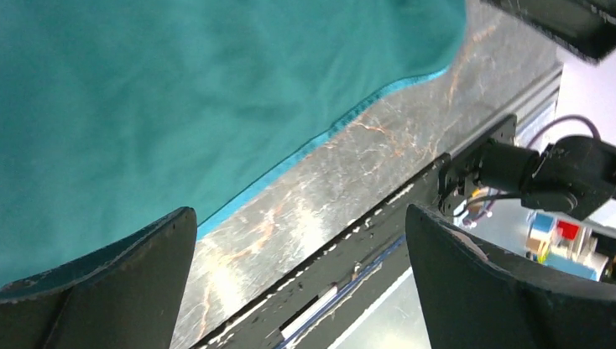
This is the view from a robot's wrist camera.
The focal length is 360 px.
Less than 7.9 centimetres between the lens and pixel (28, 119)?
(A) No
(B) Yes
(A)
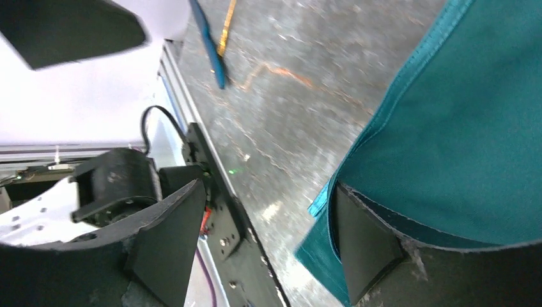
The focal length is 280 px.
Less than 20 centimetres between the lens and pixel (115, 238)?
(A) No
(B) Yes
(B)
